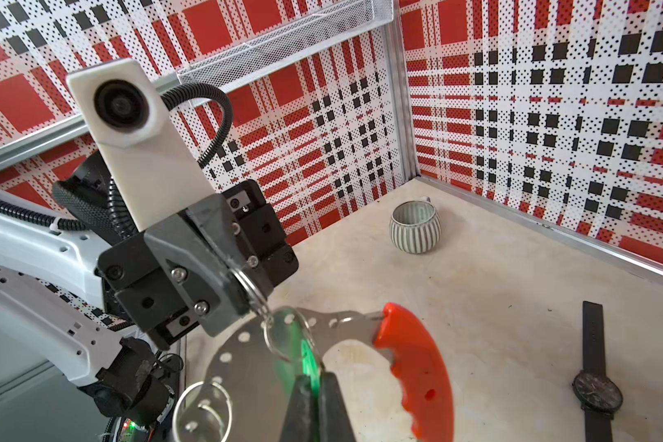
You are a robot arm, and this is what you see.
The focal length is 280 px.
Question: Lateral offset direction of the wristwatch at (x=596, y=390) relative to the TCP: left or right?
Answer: right

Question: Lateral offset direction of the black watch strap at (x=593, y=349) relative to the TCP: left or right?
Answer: right

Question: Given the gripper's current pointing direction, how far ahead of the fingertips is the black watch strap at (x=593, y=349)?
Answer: around 199 millimetres

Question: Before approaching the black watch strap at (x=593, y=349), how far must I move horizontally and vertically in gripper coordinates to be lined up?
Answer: right 358 millimetres / down 185 millimetres

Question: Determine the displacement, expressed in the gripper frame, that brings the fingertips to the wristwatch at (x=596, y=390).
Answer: right 323 millimetres / down 196 millimetres / forward 152 millimetres

